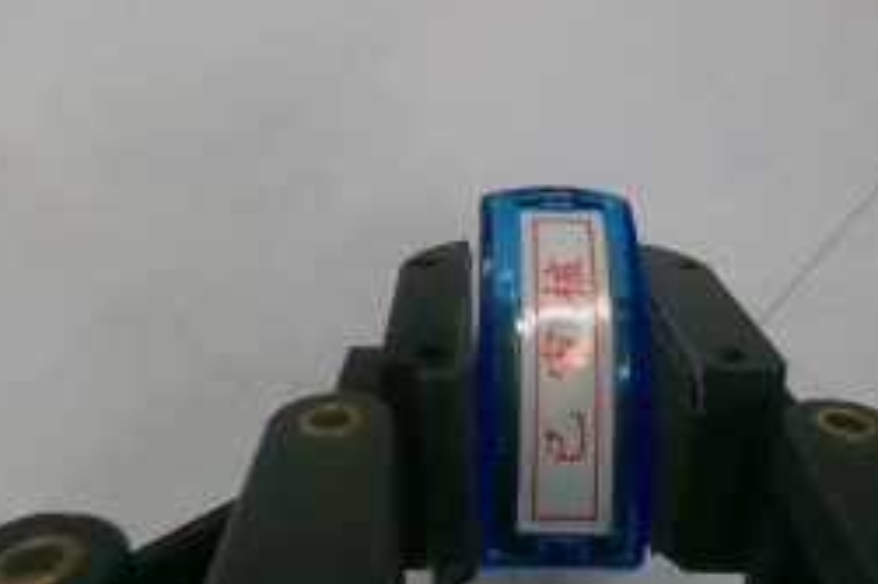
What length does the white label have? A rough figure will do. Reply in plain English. I'd say 4 cm.
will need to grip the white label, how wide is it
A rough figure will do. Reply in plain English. It's about 1 cm across.
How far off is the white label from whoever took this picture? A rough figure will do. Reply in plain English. It's about 10 cm away.
